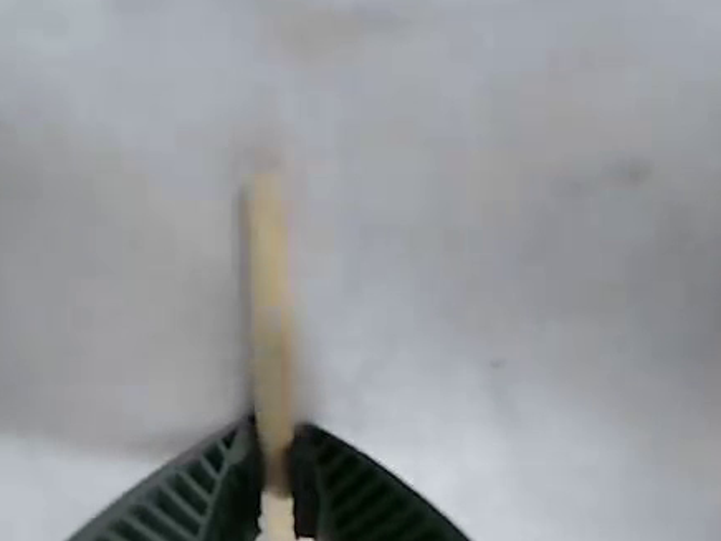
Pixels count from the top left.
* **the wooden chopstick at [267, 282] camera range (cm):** 10.1
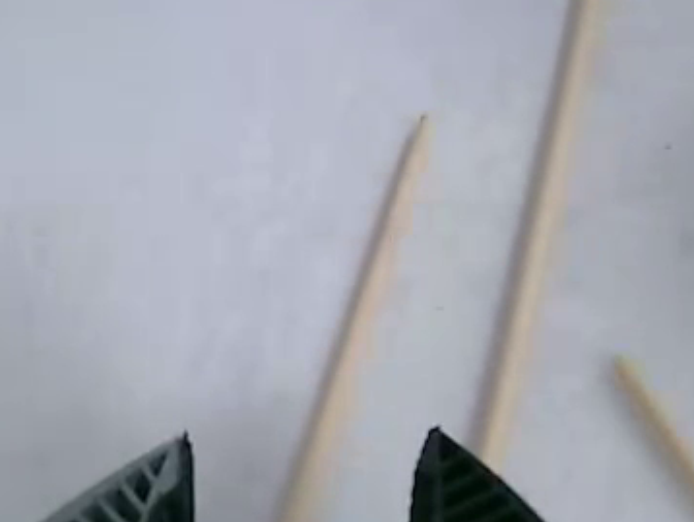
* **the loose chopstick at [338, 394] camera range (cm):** 19.8
